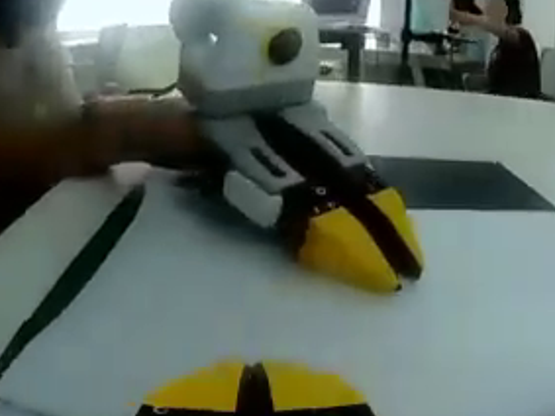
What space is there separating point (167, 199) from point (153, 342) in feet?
0.445

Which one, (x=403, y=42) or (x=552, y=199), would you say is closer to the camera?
(x=552, y=199)

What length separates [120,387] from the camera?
0.412 ft

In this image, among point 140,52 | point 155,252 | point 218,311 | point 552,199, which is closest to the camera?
point 218,311

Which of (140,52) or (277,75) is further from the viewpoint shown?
(140,52)

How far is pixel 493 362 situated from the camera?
0.140 metres

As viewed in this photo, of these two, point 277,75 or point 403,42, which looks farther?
point 403,42

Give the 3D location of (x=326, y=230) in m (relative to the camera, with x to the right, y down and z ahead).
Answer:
(0.022, 0.010, 0.187)

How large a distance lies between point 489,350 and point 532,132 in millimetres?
477

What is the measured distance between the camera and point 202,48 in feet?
0.688

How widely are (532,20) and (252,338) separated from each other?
4.807 m

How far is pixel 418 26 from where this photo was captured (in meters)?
1.907

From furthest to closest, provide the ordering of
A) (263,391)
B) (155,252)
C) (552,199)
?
(552,199)
(155,252)
(263,391)

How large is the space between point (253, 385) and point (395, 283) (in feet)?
0.330

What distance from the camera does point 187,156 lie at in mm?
264

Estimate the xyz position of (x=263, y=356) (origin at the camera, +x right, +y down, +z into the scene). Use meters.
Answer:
(-0.005, 0.055, 0.147)

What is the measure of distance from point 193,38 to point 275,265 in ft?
0.427

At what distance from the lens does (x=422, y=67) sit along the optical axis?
2079 millimetres

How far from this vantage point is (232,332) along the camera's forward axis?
0.521 ft

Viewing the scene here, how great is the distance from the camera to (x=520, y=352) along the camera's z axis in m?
0.143

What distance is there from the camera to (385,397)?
0.129m

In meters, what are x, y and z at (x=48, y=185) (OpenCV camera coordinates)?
(-0.186, -0.015, 0.299)

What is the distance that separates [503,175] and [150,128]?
302 mm
